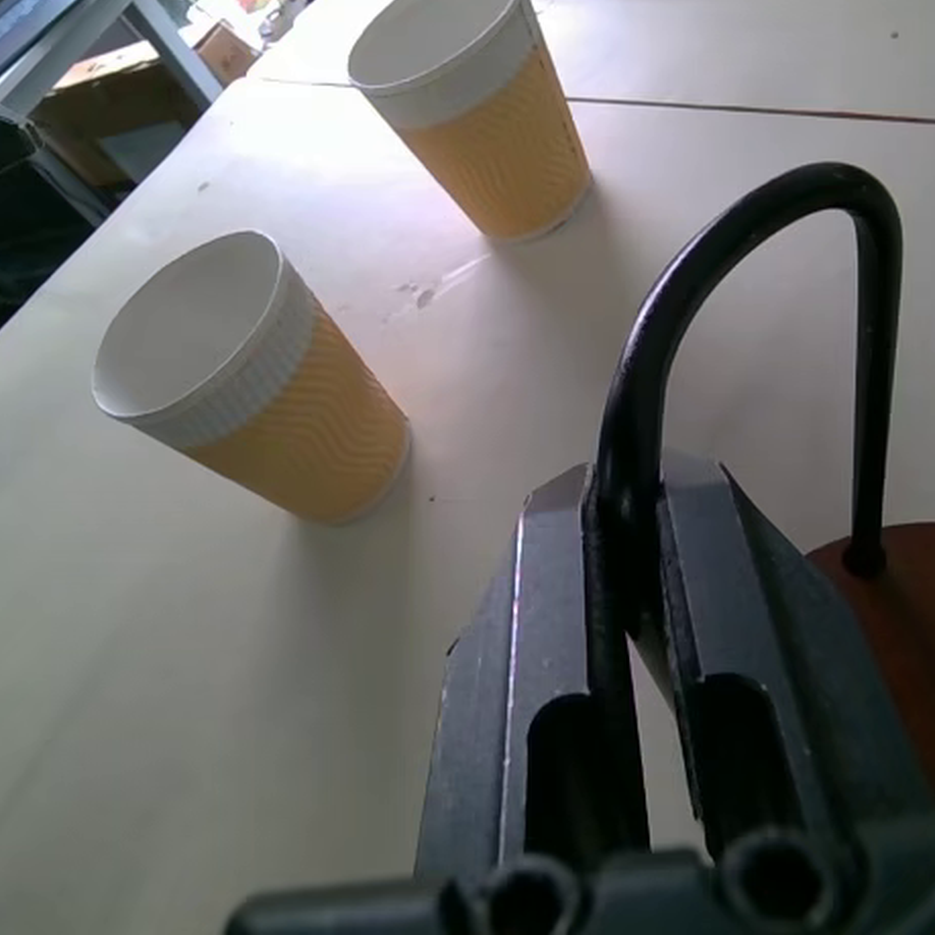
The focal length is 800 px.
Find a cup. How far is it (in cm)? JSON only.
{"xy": [227, 363], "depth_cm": 22.2}
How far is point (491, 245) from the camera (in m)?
0.346
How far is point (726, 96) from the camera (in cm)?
33.7
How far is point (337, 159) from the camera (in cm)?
44.6
